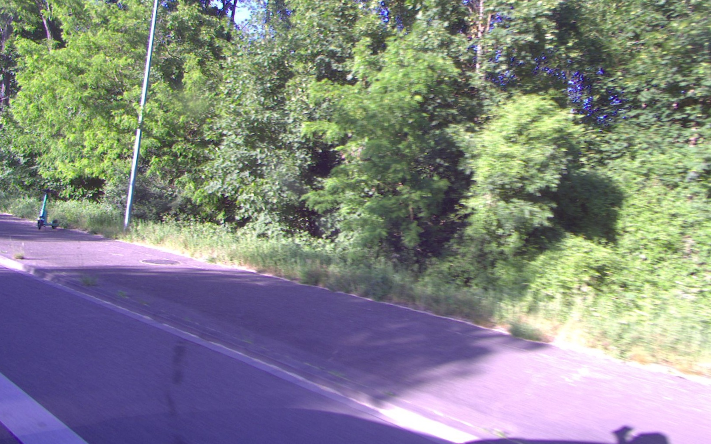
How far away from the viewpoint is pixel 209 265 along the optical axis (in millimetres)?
10113

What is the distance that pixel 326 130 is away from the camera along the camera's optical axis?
10276 mm

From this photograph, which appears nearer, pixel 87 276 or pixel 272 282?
pixel 87 276

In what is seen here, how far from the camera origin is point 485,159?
25.5ft

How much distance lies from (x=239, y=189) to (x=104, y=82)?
794cm

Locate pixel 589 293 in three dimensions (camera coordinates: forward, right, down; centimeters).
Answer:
(657, 370, 108)

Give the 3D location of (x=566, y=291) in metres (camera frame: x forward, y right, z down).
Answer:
(7.00, 3.55, 1.12)

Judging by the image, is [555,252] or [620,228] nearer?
[555,252]

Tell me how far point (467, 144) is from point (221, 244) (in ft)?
21.9

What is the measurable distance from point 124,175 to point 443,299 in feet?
40.8

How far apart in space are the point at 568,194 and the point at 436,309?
4497 millimetres

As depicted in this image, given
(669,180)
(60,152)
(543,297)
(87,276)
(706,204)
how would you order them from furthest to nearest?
1. (60,152)
2. (669,180)
3. (706,204)
4. (87,276)
5. (543,297)

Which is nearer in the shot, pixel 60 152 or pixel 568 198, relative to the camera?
pixel 568 198

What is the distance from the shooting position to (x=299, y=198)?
41.9 feet

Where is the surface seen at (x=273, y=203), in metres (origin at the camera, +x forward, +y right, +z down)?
(11.76, -2.21, -0.47)

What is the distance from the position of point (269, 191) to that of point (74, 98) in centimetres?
789

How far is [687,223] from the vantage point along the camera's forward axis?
28.9 feet

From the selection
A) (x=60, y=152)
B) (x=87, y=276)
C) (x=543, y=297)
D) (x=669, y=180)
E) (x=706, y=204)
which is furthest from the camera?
(x=60, y=152)

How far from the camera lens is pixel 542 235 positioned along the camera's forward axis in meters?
9.04

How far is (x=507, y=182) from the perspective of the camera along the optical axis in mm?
7430

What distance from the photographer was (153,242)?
478 inches

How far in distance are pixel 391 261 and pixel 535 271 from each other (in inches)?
128

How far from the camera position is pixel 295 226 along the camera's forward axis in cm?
1280
